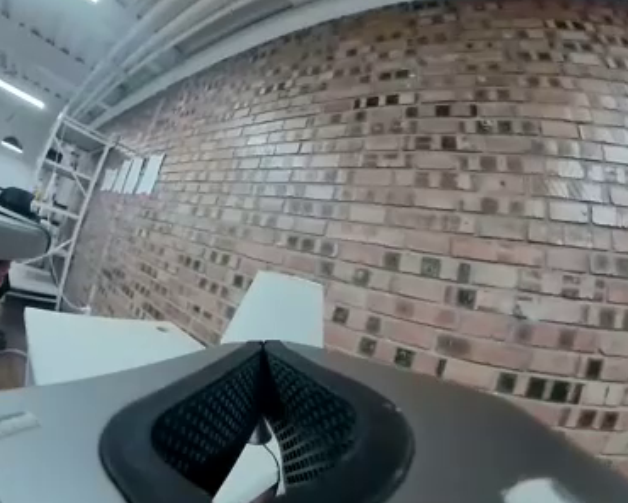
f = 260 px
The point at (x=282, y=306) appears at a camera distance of 48cm.
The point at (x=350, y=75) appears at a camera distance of 90cm.
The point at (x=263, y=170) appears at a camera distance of 99cm.
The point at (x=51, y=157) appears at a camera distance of 158cm.
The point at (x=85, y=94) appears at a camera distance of 220cm.
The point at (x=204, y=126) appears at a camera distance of 126cm.
